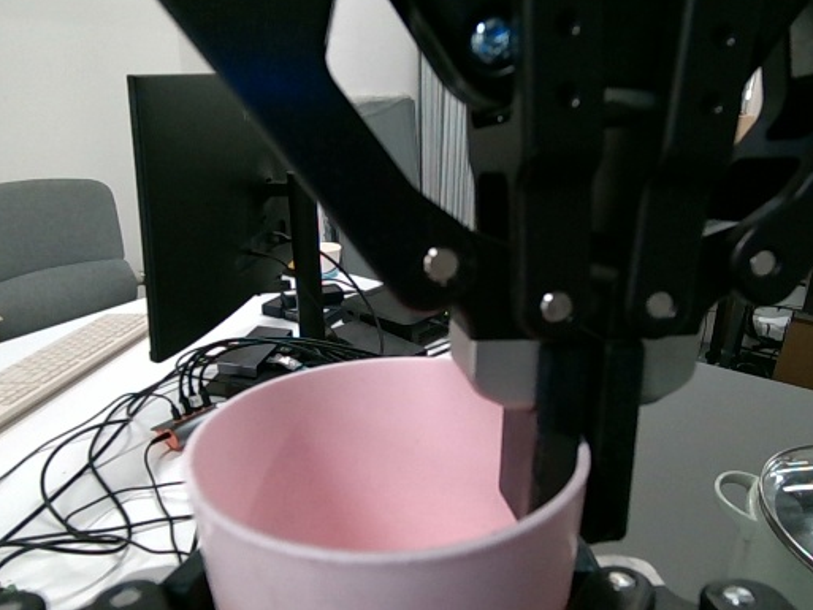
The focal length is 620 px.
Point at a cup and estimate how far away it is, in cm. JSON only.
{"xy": [362, 561], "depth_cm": 8.8}
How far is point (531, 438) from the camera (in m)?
0.13
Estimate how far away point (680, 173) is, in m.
0.11
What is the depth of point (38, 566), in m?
0.61
